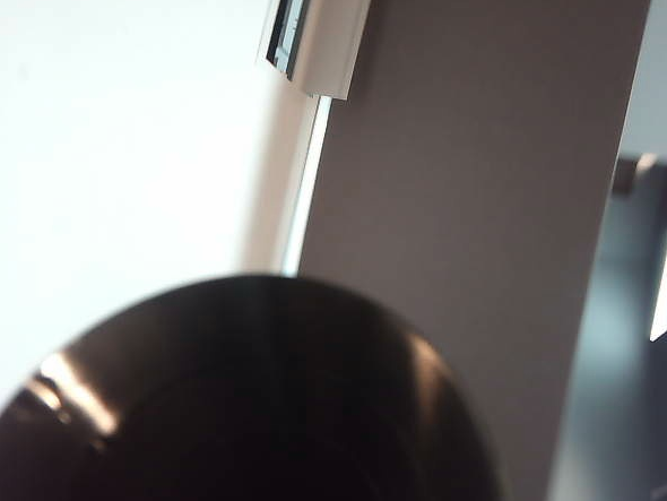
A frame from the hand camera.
### hey which is further back, the spot at column 599, row 150 or the spot at column 293, row 201
the spot at column 293, row 201

### Tell me if the spot at column 29, row 322 is nearer to the camera than 570 mm.
yes

### Of the spot at column 660, row 269 and the spot at column 171, row 245, which is a longer way from the camera?
the spot at column 660, row 269

### Estimate, in the real 3D scene, the distance from the spot at column 533, row 248 to the spot at column 620, row 275. (Unit: mm)
1205 mm

### How far away from the viewer does the spot at column 620, row 275 sit (mm)?
1528 mm

### Is it more than 1200 mm from the camera to the spot at column 533, row 248?
no

